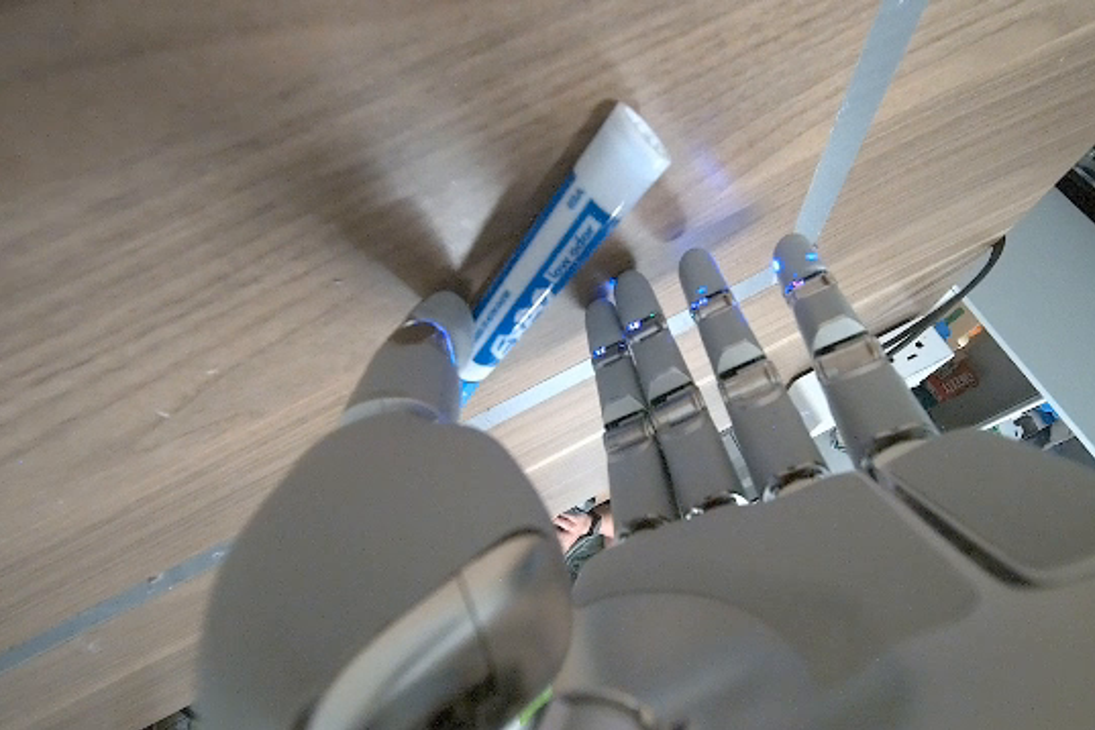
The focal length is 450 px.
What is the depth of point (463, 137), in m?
0.105
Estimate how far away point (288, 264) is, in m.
0.112
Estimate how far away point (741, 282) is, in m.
0.226
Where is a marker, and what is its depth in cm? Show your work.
Position in the image: (622, 164)
Opposite edges: (525, 236), (571, 276)
Size in pixels = √((571 - 525)² + (276 - 236)²) = 61 px
Physical size ≈ 1.7 cm
Distance = focal length × physical size / size in pixels = 450 × 1.7 / 61 = 12.5 cm
